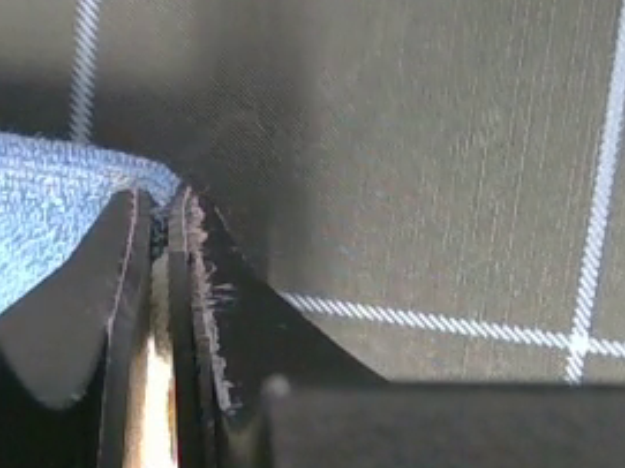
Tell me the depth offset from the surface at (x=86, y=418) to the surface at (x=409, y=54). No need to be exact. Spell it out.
One hundred five millimetres.
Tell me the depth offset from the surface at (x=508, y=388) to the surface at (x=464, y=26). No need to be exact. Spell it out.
One hundred thirty-nine millimetres.
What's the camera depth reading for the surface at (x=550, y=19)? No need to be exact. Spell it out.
One hundred seventy-four millimetres.
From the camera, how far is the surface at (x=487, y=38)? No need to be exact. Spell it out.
One hundred seventy-six millimetres.
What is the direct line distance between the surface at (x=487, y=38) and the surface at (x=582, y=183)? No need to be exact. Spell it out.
Thirty-three millimetres.
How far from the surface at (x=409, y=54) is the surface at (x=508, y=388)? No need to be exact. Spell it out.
One hundred forty-seven millimetres.
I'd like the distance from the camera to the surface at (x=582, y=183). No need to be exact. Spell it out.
One hundred eighty-two millimetres.
